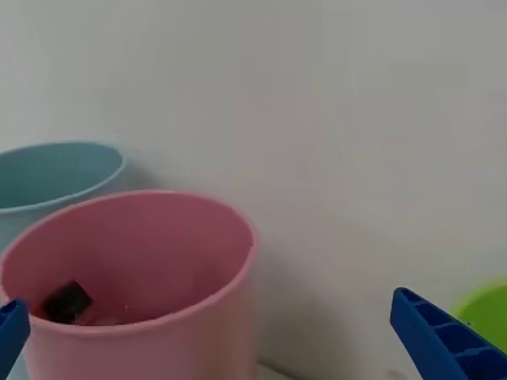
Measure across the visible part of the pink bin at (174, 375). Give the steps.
Physical size ~ 13.8 cm
Edge pixels: (33, 376), (255, 375)
Size in pixels = sqrt((255 - 33)**2 + (376 - 375)**2) = 222 px
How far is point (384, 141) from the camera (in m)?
0.34
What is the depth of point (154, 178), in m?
0.50
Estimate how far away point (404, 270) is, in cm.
37.0
